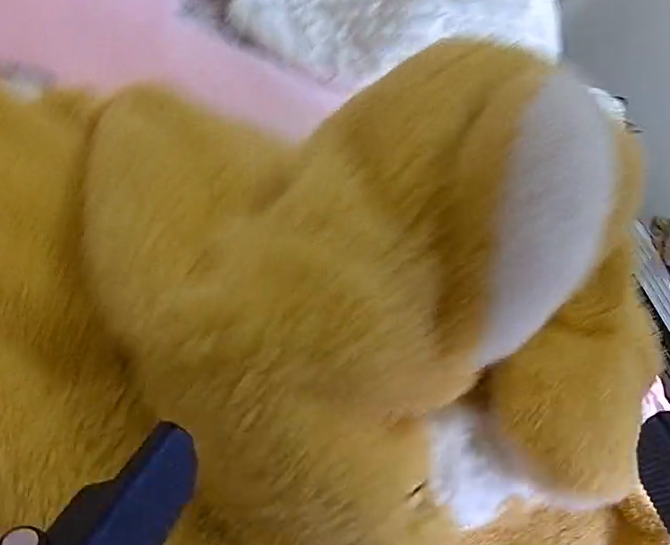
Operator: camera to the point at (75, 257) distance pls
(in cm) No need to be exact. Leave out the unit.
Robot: 17
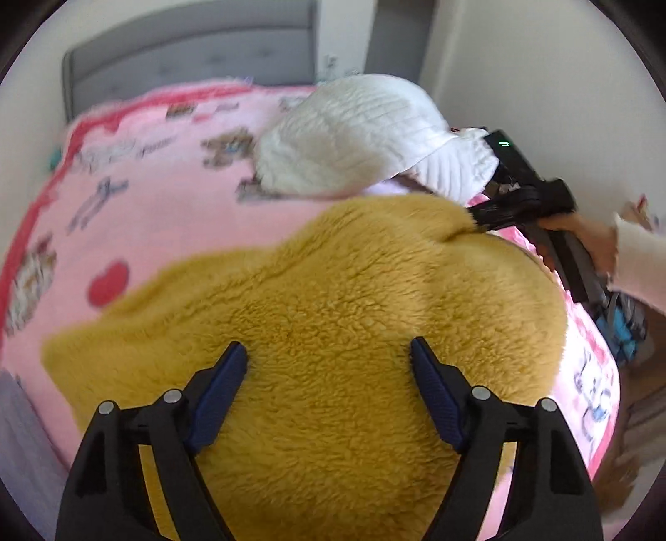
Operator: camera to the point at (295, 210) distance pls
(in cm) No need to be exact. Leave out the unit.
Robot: 40
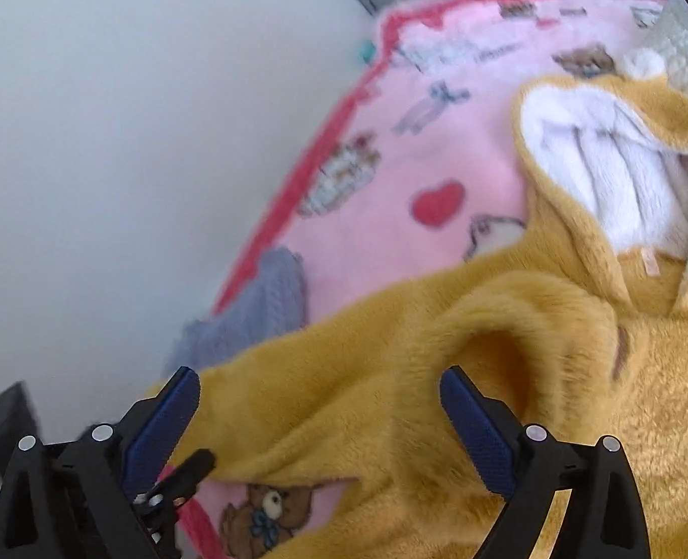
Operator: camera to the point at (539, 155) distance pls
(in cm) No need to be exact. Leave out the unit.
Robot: 24
